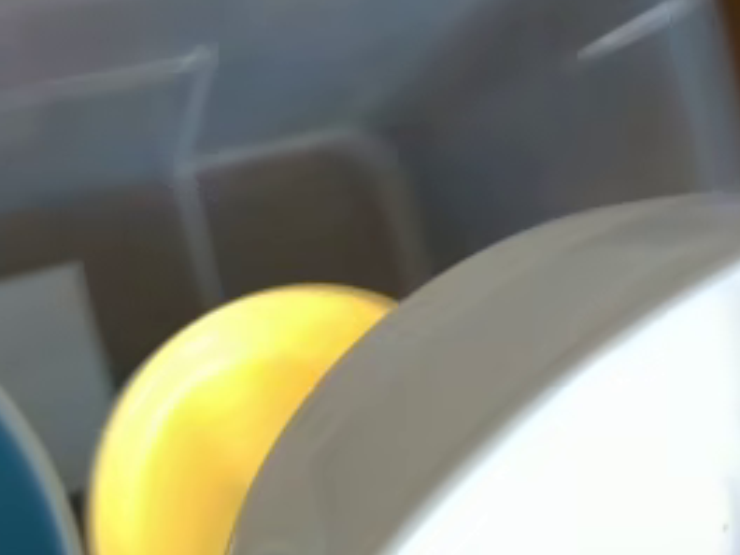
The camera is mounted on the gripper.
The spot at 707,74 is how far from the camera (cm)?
21.7 cm.
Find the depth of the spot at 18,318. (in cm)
27.9 cm.
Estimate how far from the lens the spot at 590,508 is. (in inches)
5.2 in.
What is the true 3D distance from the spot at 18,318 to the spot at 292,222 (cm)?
9.8 cm.
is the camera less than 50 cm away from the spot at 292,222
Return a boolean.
True
